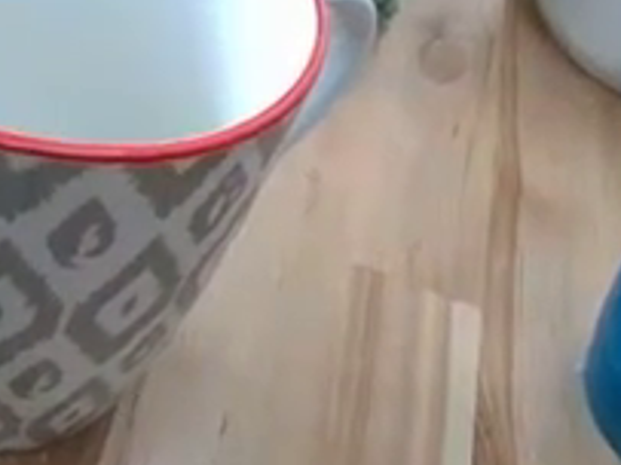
Quick one: depth of the spot at pixel (237,157) in cm? Answer in a sentence.
Judging by eye, the spot at pixel (237,157) is 15.7 centimetres from the camera.
Compute the depth of the spot at pixel (32,175) in camera coordinates. In cm, please. Answer in a sentence.
Relative to the camera, the spot at pixel (32,175) sits at a depth of 14.3 centimetres.
Determine whether the spot at pixel (497,197) or the spot at pixel (47,47) is closer to the camera. Answer in a sentence.
Looking at the spot at pixel (497,197) and the spot at pixel (47,47), what sits nearer the lens is the spot at pixel (47,47).
Find the distance between the spot at pixel (530,212) and the camera. In cm, please. Use a full sentence.
The distance from the camera to the spot at pixel (530,212) comes out to 33.0 centimetres.
Give the depth of the spot at pixel (111,341) relative to the camera. In cm, please. Answer in a sentence.
Measured from the camera, the spot at pixel (111,341) is 18.7 centimetres away.
How far off is the spot at pixel (362,240) from whoever took this picture in cm? Answer in a sentence.
The spot at pixel (362,240) appears at a camera distance of 29.7 centimetres.
How far are the spot at pixel (47,47) and the spot at pixel (362,240) from each other in cm? Answer in a sentence.
A straight line from the spot at pixel (47,47) to the spot at pixel (362,240) would be 11.2 centimetres long.
How far do you reckon the spot at pixel (530,212) is from the spot at pixel (32,175) in cm? Answer in a sentence.
The spot at pixel (530,212) and the spot at pixel (32,175) sit about 21.5 centimetres from each other.
